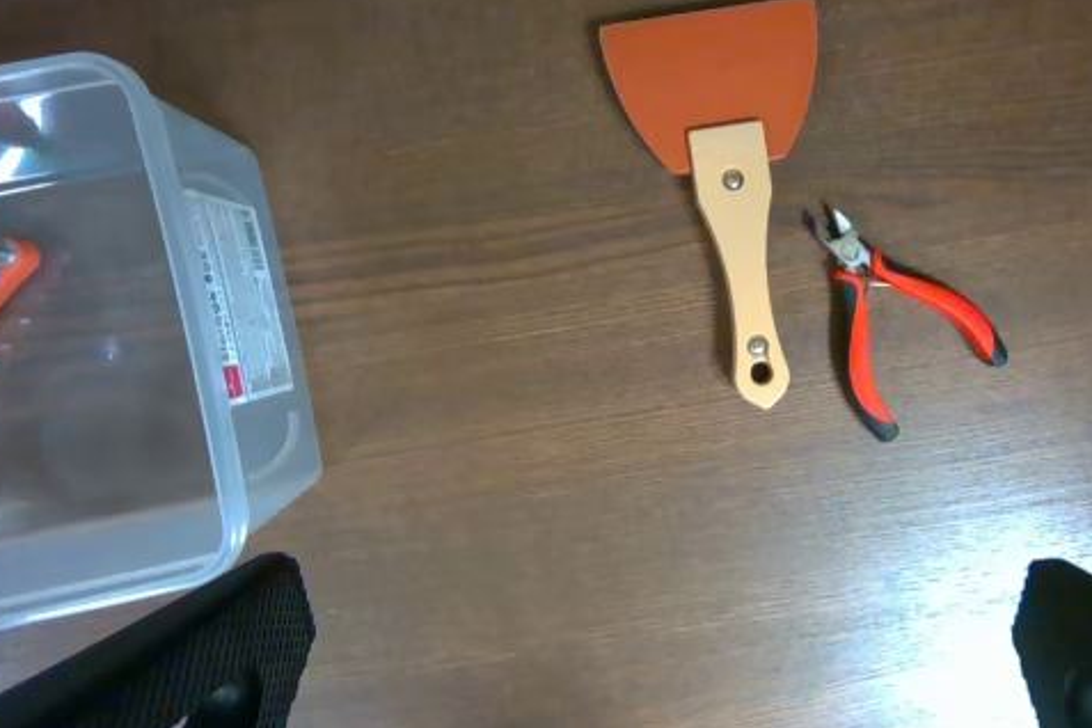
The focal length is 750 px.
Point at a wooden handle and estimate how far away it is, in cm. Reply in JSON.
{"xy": [731, 152], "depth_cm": 33.6}
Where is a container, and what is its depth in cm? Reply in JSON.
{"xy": [124, 447], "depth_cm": 35.0}
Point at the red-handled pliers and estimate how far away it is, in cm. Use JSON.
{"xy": [868, 266], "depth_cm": 34.6}
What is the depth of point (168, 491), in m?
0.352
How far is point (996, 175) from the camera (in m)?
0.356
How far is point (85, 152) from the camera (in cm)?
33.4
